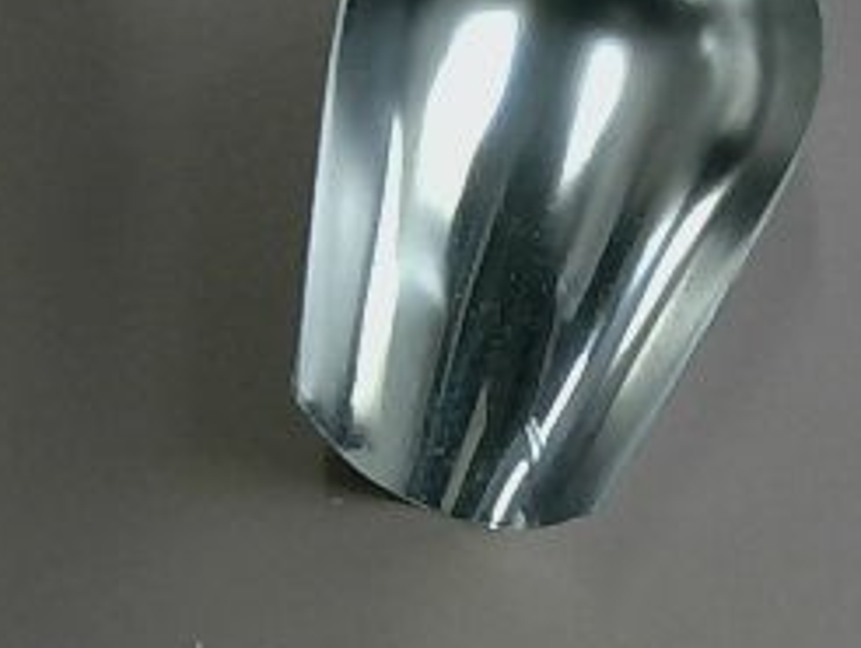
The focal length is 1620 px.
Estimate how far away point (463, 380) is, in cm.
33.7
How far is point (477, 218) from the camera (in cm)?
33.4
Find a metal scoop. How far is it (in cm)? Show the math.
Location: (547, 215)
Opposite edges: (332, 56), (811, 114)
Size in pixels = √((811 - 332)² + (114 - 56)²) = 482 px
True size ≈ 9.6 cm
Depth = focal length × true size / size in pixels = 1620 × 9.6 / 482 = 32.3 cm
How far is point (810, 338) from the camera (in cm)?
35.6
